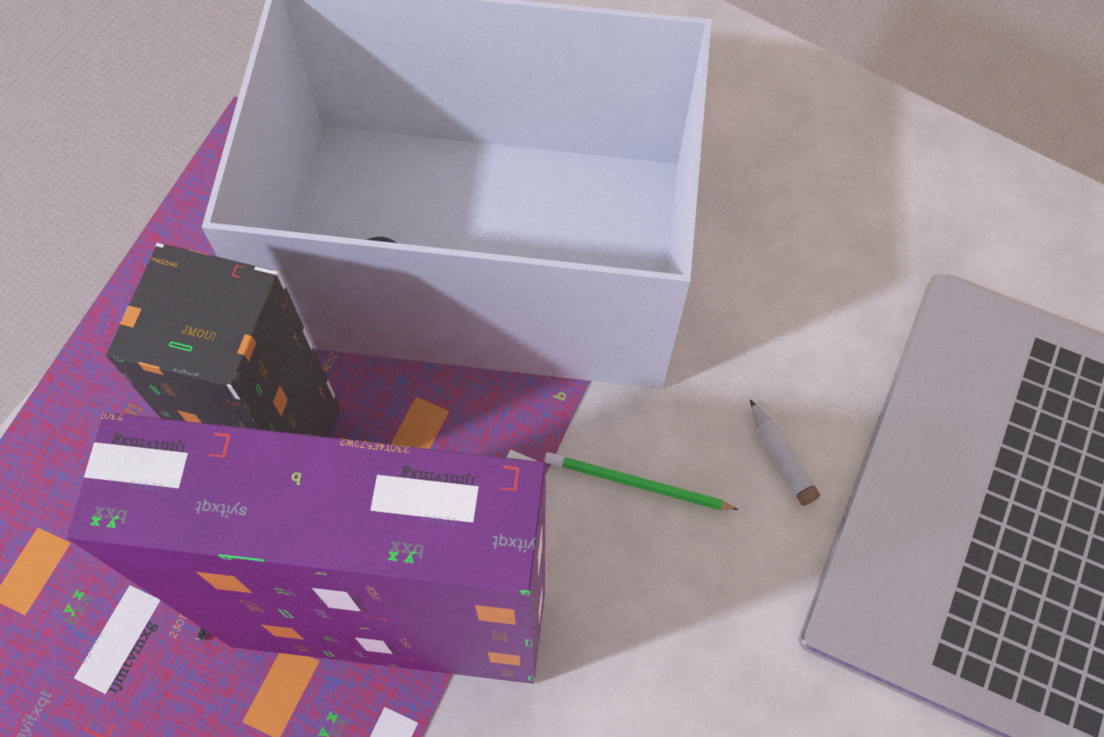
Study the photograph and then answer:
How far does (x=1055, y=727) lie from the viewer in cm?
72.9

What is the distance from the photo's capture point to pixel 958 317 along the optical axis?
33.33 inches

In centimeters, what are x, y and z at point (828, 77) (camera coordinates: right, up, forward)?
(23.3, 24.6, 94.8)

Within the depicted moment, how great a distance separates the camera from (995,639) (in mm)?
750

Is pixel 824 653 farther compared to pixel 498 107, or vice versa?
pixel 498 107

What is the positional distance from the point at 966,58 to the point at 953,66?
0.106 feet

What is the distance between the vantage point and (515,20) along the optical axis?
2.537 feet

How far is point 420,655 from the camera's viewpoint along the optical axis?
2.260ft

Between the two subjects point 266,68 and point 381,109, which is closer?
point 266,68

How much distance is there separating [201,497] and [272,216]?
0.36 metres

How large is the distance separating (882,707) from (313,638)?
375 millimetres

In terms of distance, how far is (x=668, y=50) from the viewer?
78.3 cm

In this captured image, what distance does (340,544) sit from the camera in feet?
1.62

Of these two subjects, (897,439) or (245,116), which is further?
(897,439)

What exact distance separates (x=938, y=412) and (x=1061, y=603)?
0.15 meters

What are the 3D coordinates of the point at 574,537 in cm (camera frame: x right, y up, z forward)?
(1.6, -11.8, 78.9)

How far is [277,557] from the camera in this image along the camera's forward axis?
1.608 feet
